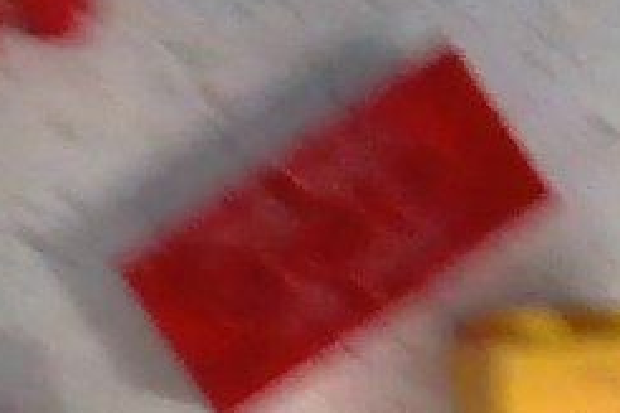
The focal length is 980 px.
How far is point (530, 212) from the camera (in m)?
0.154
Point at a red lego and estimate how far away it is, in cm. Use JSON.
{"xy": [394, 192], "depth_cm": 15.5}
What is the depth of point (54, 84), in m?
0.175
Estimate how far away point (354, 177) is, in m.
0.155
